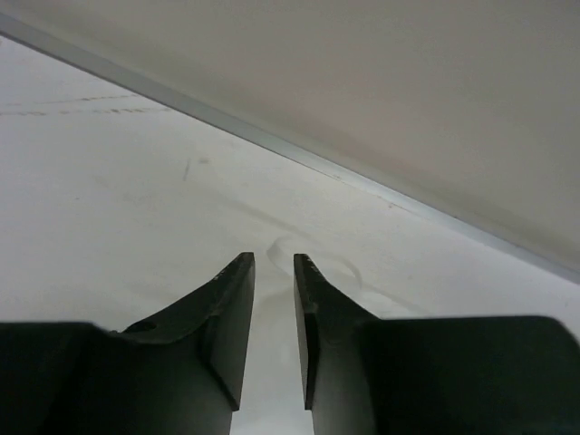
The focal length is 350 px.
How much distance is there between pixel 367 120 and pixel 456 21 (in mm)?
119

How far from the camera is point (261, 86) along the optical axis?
0.357m

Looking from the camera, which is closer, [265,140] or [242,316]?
[242,316]

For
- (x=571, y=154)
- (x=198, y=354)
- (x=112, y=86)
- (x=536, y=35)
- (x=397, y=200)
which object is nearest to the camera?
(x=198, y=354)

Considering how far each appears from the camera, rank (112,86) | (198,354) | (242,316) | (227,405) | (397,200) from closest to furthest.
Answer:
1. (198,354)
2. (227,405)
3. (242,316)
4. (112,86)
5. (397,200)

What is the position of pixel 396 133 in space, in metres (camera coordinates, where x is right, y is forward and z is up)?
(0.115, 0.358, 0.090)

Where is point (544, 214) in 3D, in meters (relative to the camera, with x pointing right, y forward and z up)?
(0.297, 0.398, 0.009)

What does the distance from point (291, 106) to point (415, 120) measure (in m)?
0.125

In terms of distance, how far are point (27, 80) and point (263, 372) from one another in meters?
0.356

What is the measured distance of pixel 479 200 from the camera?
1.339 feet

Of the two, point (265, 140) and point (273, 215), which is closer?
point (273, 215)

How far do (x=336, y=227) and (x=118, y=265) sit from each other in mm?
213

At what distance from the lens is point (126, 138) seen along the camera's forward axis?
13.66 inches

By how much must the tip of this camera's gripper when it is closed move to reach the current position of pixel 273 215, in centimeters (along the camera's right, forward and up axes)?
(-0.5, 20.9, 2.4)

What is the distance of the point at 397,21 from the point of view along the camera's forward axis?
26.4cm

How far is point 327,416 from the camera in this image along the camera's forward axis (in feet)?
0.229

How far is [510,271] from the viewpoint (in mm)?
421

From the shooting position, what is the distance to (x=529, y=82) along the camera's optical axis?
274 mm

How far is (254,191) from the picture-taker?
14.31 inches

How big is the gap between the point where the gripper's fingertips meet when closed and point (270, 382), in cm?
18.5

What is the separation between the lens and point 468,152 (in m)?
0.352

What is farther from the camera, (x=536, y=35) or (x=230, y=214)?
(x=230, y=214)

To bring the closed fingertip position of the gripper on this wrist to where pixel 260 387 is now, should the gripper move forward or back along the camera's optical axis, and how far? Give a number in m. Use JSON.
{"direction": "forward", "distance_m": 0.140}

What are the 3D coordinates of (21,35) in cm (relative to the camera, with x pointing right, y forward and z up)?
(-27.2, 36.4, 19.4)

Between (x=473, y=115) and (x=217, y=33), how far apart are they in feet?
0.797

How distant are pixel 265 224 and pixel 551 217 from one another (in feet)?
1.071

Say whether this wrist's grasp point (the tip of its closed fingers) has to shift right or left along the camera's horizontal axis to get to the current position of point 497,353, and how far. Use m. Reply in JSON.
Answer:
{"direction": "right", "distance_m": 0.024}
